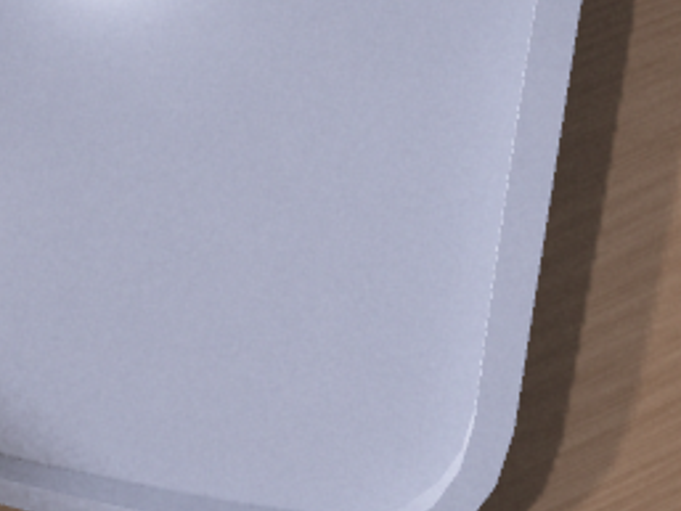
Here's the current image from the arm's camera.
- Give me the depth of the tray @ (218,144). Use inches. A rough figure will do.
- 4 inches
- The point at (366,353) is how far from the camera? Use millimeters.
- 108 millimeters
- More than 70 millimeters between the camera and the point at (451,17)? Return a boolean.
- true
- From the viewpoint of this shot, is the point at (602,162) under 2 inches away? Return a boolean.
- false
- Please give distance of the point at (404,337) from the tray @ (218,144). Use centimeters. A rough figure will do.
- 5 centimeters
